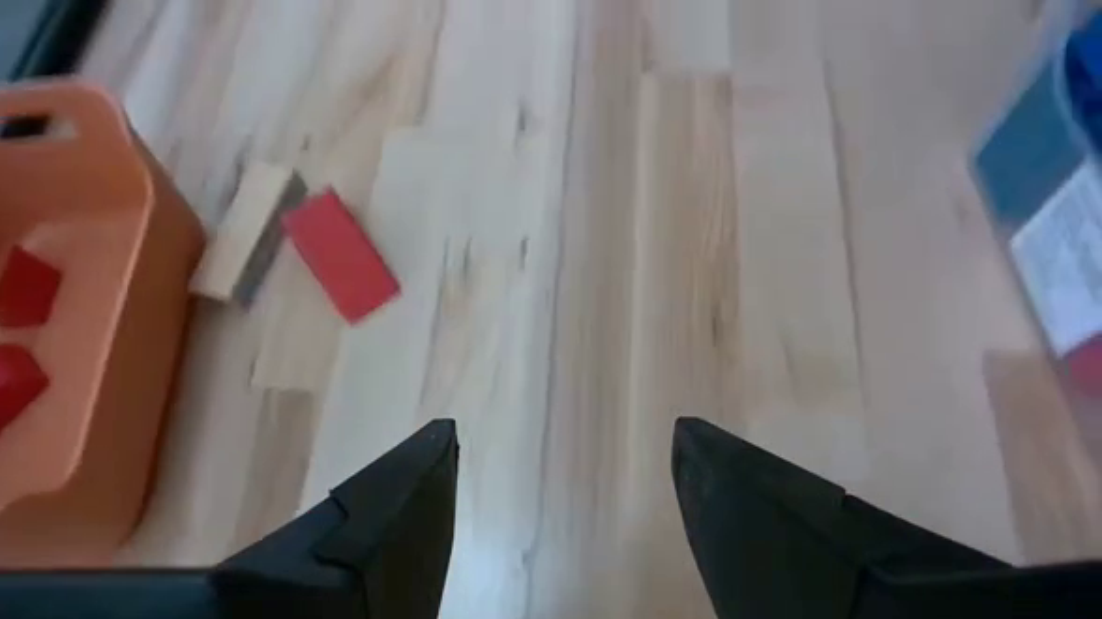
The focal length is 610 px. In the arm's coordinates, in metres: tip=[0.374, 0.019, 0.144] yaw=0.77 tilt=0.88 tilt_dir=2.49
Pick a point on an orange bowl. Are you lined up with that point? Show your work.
Orange bowl: at (90, 282)
Where the gripper would land if lowered straight down: (604, 570)
Offset right in the picture ≈ -0.249 m
Offset up in the picture ≈ 0.145 m
Picture right, in the arm's axes = (cos(yaw), sin(yaw)) = (cos(0.77), sin(0.77)) = (0.718, 0.696)
Picture up, in the arm's axes = (-sin(yaw), cos(yaw)) = (-0.696, 0.718)
Move = offset right × picture right + offset up × picture up = -0.249 × (0.718, 0.696) + 0.145 × (-0.696, 0.718) = (-0.280, -0.069) m
New position = tip + move = (0.374, 0.019) + (-0.280, -0.069) = (0.094, -0.050) m
Distance to move = √((-0.280)² + (-0.069)²) = 0.288 m
Lined up (within 0.02 m)? 0.288 ≥ 0.02, so no
